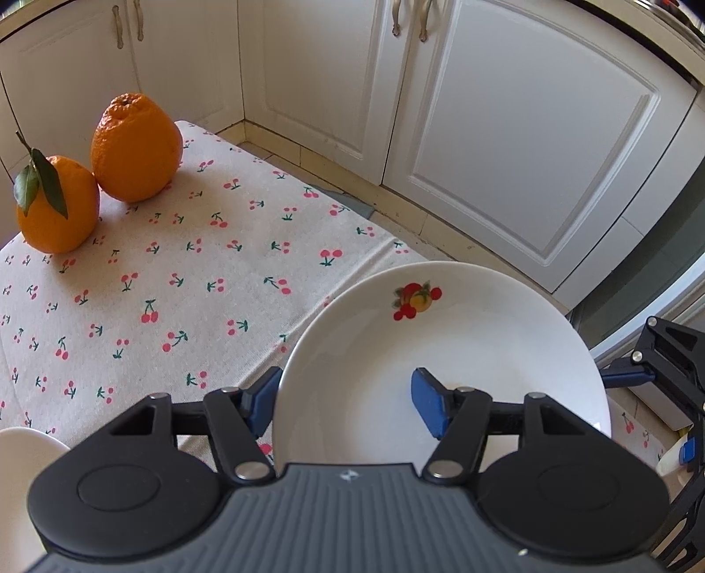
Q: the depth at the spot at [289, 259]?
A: ~21.6 cm
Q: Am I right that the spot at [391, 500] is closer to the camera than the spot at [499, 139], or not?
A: Yep
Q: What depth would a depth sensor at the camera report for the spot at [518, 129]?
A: ~56.9 cm
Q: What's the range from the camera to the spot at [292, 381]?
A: ~13.6 cm
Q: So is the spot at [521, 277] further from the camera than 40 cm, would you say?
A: Yep
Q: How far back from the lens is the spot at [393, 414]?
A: ~14.9 cm
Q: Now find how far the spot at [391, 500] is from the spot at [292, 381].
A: ~9.0 cm
